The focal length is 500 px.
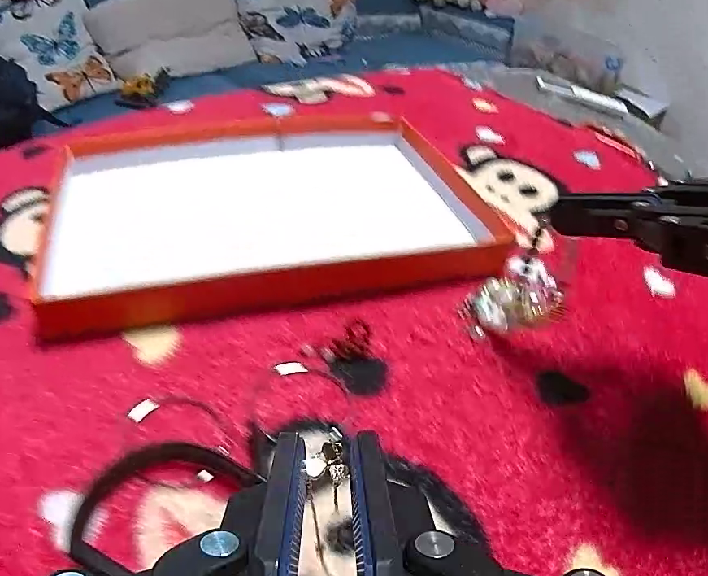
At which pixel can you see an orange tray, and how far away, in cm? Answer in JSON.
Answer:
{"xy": [282, 284], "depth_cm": 27.7}

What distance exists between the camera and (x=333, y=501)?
20.1 centimetres

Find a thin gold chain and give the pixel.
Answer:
[331,471]

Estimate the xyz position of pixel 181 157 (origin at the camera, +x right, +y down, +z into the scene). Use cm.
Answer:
(-14.5, -11.2, 39.7)

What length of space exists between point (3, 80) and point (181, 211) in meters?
1.300

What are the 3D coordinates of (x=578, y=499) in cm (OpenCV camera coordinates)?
(11.0, 10.1, 21.0)

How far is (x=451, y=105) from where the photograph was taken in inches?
22.86

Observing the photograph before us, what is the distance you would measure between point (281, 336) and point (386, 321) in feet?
0.206

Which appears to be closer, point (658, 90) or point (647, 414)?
point (647, 414)

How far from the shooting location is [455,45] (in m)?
2.134

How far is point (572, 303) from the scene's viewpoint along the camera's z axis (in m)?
0.327

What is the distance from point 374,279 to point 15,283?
0.238 m

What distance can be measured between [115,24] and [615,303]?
1.782 meters

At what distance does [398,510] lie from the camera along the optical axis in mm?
89

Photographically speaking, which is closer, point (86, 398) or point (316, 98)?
point (86, 398)

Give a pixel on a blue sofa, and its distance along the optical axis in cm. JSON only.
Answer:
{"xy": [206, 84], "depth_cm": 153.2}

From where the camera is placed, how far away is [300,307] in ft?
0.961

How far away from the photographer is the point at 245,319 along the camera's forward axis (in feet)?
0.915

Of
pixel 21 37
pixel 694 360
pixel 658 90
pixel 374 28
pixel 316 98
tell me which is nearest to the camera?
pixel 694 360

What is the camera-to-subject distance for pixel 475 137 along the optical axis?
0.512m

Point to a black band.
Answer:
[136,467]
